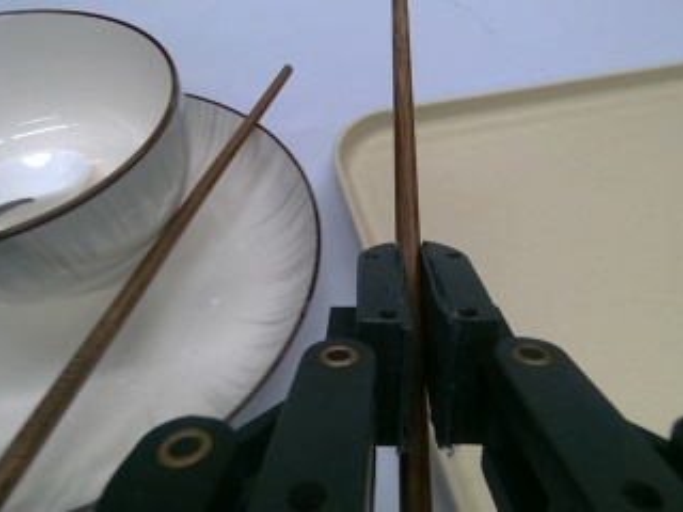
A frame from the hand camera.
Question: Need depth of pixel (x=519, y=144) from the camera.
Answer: about 9.5 inches

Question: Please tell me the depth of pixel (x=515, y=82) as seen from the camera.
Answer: about 10.8 inches

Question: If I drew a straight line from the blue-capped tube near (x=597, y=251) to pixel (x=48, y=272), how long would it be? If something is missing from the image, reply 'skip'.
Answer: skip

